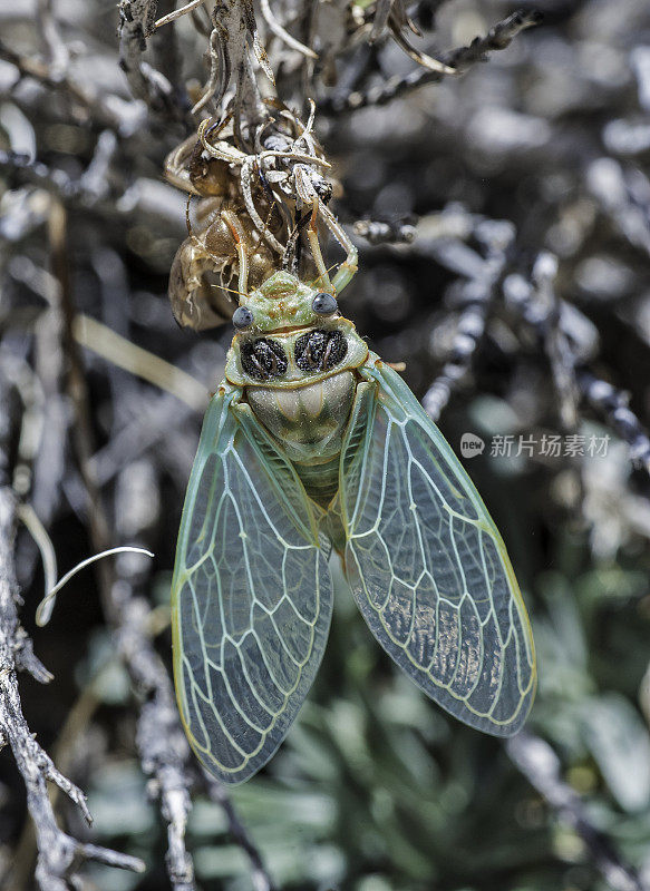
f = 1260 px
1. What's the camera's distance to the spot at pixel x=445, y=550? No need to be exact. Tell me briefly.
About 9cm.
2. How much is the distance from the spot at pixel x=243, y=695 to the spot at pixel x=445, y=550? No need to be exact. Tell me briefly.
About 2cm, straight-line.
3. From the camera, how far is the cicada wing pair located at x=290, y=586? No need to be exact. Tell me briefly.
Looks like 10cm.
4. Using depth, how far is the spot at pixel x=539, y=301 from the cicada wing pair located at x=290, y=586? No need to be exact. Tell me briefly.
Straight line: 4cm.
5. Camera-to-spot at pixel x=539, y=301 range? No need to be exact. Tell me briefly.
Maybe 11cm.
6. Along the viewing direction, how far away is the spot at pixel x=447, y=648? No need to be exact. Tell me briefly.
Approximately 9cm.
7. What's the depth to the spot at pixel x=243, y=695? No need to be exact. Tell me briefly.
9cm, roughly.
